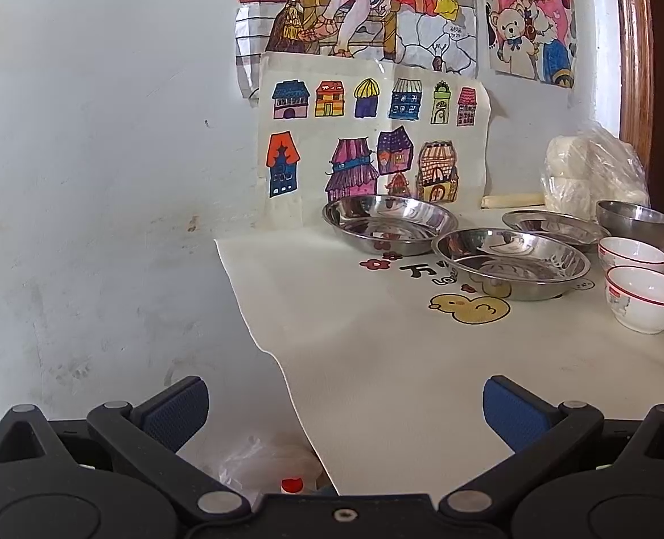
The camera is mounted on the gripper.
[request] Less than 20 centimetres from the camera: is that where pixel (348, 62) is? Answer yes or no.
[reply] No
